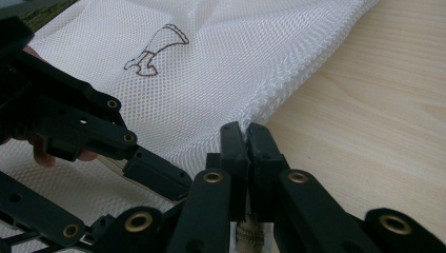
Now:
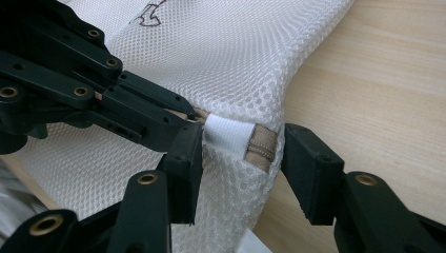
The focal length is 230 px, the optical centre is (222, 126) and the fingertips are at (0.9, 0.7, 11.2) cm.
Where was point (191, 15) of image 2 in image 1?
[188, 65]
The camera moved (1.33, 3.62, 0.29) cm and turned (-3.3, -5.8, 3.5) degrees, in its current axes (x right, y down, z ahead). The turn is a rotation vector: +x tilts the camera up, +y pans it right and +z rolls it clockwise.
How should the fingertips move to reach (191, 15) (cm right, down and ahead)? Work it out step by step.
In image 1: (188, 65)
Lens distortion: small
Without the rotation = (188, 65) rotated by (3.3, 5.8, -3.5) degrees = (207, 53)
Disparity in y = 53 − 15 = 38 px
Pixels from centre = 53 − 126 = -73 px
Depth = (focal length × move down − pixels from centre × move ahead) ÷ disparity = (230 × 3.62 − (-73) × 0.29) ÷ 38 = (832.6 − (-21.17)) ÷ 38 = 853.77 ÷ 38 = 22.5 cm
Right of the camera = (x − centre x) × depth ÷ focal length = (191 − 222) × 22.5 ÷ 230 = -3.0 cm
Down from the camera = (y − centre y) × depth ÷ focal length = (15 − 126) × 22.5 ÷ 230 = -10.9 cm
Offset = (right, down, depth) − fingertips = (-3.0, -10.9, 22.5) − (0.9, 0.7, 11.2) = (-3.9, -11.6, 11.3) cm
Would closing now pinch that exact spot? no
